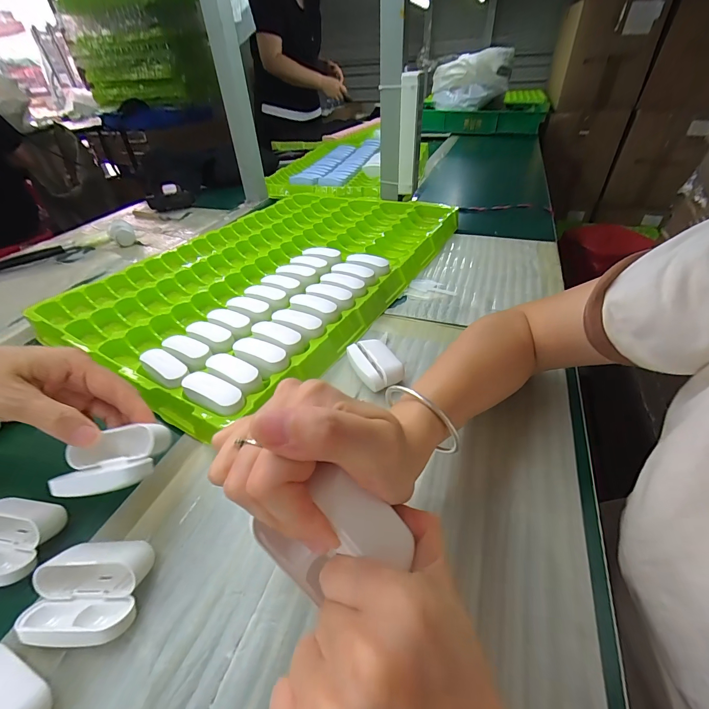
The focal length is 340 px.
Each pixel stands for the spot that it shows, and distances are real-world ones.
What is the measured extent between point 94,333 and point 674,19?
2.36 m

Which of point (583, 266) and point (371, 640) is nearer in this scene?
point (371, 640)

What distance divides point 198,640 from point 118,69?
2733 mm

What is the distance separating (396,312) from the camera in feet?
1.47

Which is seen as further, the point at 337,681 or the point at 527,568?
the point at 527,568

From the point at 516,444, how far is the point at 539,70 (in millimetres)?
2796

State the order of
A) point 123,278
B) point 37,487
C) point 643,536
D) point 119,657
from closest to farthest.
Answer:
1. point 119,657
2. point 643,536
3. point 37,487
4. point 123,278

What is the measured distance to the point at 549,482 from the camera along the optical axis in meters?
0.27

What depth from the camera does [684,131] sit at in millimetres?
1645

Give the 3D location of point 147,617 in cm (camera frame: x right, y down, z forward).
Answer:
(-12.5, 15.9, 20.7)

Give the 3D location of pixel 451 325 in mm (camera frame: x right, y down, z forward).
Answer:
(120, -36, 423)

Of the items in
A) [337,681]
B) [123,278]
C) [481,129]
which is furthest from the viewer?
[481,129]

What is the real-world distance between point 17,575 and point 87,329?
298 millimetres

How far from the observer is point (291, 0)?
1408mm

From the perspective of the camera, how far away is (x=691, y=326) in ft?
0.62

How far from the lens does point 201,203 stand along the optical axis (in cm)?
87.9

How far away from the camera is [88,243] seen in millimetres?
654

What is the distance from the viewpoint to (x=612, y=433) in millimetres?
487

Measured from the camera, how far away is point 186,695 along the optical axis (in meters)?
0.18

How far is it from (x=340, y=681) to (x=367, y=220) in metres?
0.66

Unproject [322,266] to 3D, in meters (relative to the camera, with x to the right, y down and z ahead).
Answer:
(-0.046, -0.125, 0.485)

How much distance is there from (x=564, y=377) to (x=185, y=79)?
93.06 inches

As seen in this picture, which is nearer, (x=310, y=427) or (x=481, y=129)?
(x=310, y=427)
